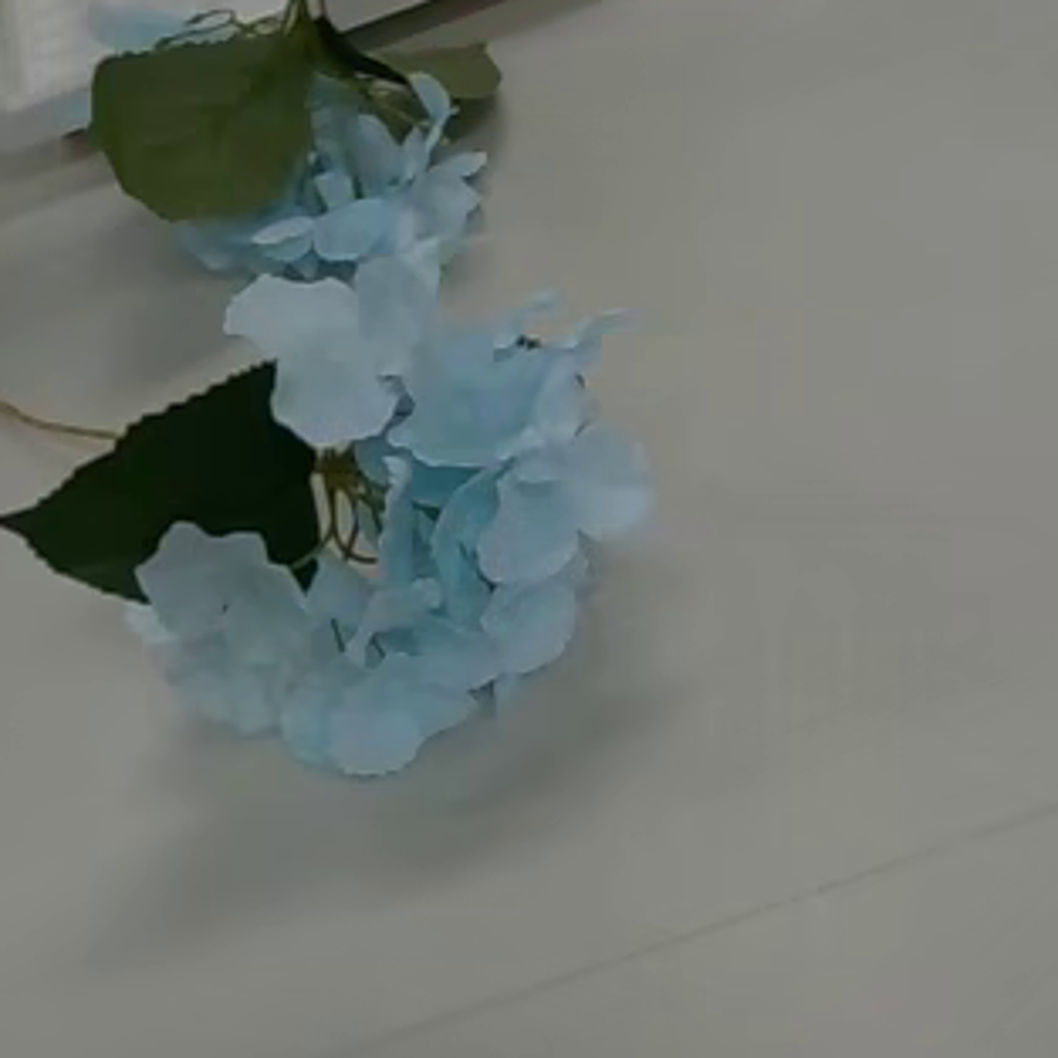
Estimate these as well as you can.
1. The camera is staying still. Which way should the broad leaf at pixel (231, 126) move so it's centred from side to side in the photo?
right
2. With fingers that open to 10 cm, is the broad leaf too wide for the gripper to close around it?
no
